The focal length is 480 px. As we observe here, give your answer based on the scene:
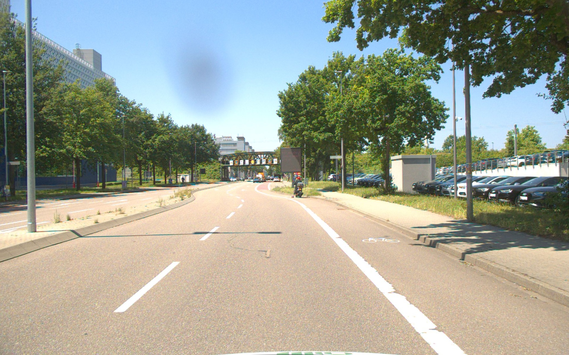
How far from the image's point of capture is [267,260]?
8717mm

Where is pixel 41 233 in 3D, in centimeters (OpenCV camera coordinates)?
(-592, 134, 1144)

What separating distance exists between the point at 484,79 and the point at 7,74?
44.9 metres

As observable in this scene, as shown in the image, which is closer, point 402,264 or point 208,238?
point 402,264

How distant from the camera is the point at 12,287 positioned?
663 cm

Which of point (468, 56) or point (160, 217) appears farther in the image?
point (160, 217)

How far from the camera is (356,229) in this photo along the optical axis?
14.0 meters

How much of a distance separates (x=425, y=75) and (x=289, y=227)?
1786 centimetres

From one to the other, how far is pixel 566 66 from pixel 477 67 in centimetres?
416

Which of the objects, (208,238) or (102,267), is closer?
(102,267)

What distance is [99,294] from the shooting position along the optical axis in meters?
6.26

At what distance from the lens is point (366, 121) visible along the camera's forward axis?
30846mm

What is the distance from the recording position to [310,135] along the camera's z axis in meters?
45.9

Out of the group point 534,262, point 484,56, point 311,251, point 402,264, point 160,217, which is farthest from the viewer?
point 160,217

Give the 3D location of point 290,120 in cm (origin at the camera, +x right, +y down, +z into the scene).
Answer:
(11, -528, 4883)

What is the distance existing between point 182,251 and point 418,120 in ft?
71.9

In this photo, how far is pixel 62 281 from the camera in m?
6.96

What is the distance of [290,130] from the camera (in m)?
52.2

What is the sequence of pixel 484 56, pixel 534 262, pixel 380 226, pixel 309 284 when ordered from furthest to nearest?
pixel 380 226, pixel 484 56, pixel 534 262, pixel 309 284

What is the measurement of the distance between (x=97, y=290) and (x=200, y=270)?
1.78 meters

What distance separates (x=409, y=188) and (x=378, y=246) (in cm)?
2599

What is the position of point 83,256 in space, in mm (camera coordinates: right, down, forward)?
(-3907, 1487, 9082)

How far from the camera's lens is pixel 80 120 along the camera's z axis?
2366 inches
